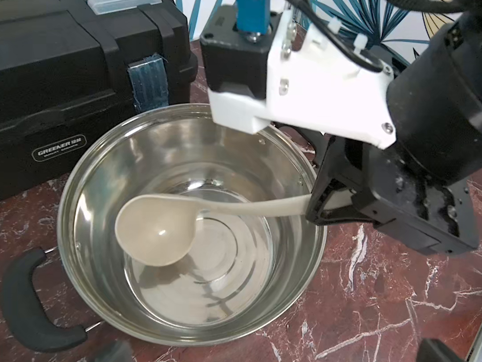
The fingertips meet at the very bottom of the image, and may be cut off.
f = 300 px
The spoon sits 277 millimeters from the gripper's fingertips.
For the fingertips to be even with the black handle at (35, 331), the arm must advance 82 millimeters.
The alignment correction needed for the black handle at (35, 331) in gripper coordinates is 169 millimeters to the left and 96 millimeters down.
